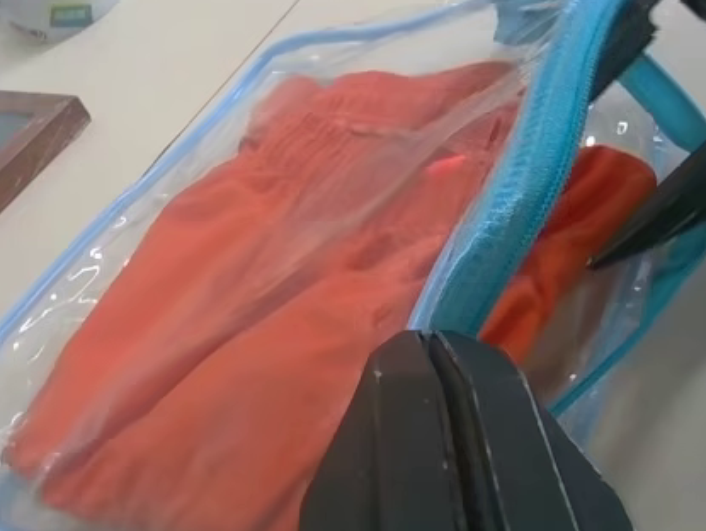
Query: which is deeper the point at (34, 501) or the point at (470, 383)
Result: point at (34, 501)
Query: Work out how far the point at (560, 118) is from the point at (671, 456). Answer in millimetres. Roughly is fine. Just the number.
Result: 115
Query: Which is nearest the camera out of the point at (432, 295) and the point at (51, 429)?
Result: point at (432, 295)
